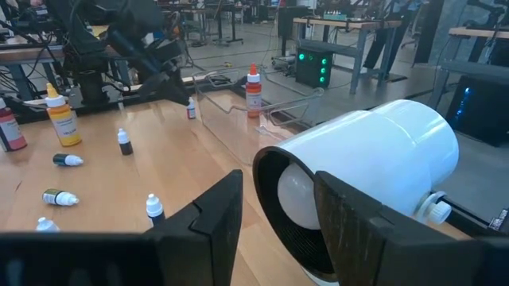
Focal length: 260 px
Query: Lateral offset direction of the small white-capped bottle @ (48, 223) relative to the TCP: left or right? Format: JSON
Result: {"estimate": "left"}
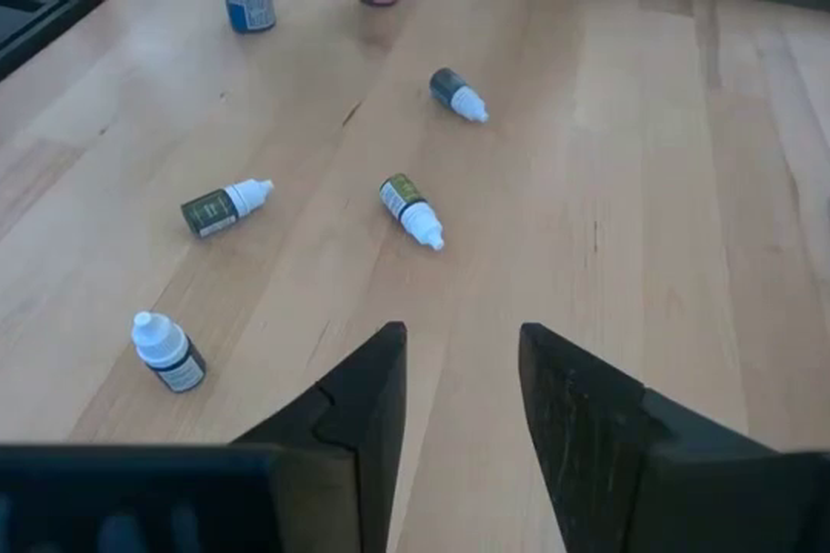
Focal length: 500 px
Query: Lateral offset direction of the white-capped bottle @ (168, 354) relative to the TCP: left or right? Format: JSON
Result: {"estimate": "left"}
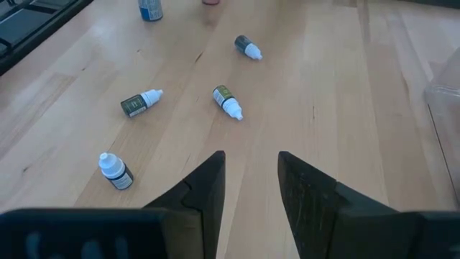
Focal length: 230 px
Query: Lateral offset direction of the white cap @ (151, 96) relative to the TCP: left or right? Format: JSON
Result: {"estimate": "left"}
